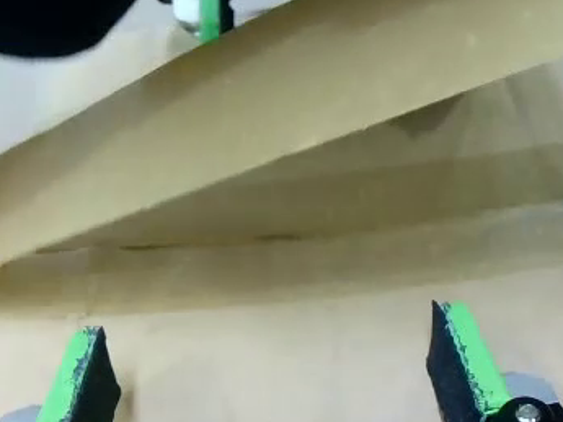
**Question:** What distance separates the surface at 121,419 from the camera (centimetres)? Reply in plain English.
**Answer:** In this image, the depth of the surface at 121,419 is roughly 14.3 centimetres.

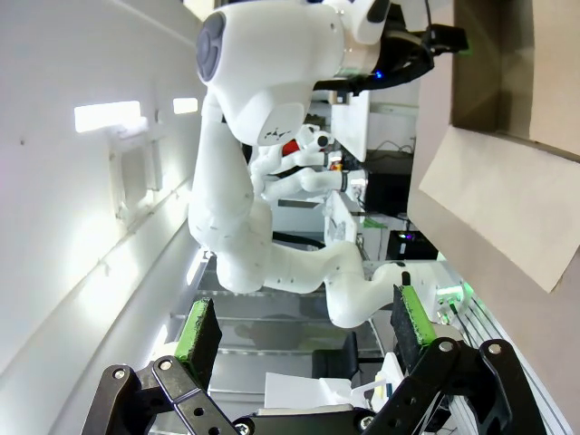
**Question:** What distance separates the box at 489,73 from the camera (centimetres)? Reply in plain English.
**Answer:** In this image, the depth of the box at 489,73 is roughly 45.6 centimetres.

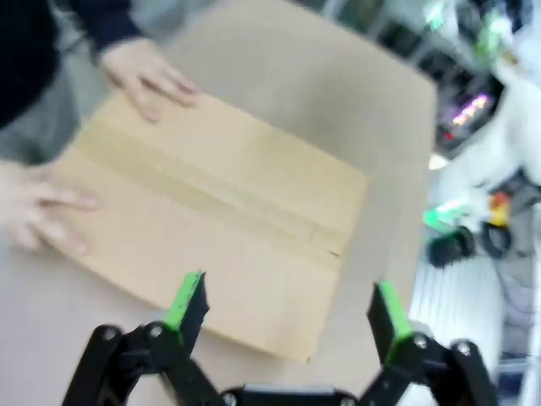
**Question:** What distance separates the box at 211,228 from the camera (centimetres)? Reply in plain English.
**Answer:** In this image, the depth of the box at 211,228 is roughly 31.8 centimetres.

